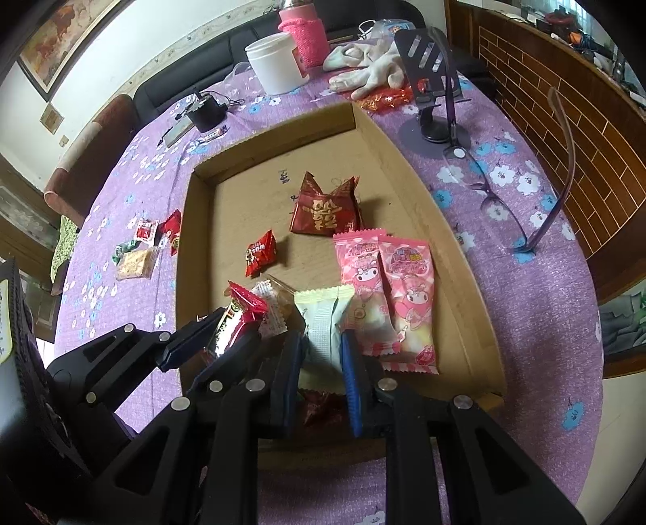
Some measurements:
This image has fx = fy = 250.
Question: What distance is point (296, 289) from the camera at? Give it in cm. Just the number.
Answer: 19.2

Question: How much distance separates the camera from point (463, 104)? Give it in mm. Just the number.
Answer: 218

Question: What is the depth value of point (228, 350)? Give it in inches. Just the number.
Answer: 5.0

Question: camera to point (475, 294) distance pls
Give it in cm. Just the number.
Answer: 12.6

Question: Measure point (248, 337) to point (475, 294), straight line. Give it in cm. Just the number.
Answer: 13.6

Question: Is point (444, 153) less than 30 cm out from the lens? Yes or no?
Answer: Yes.

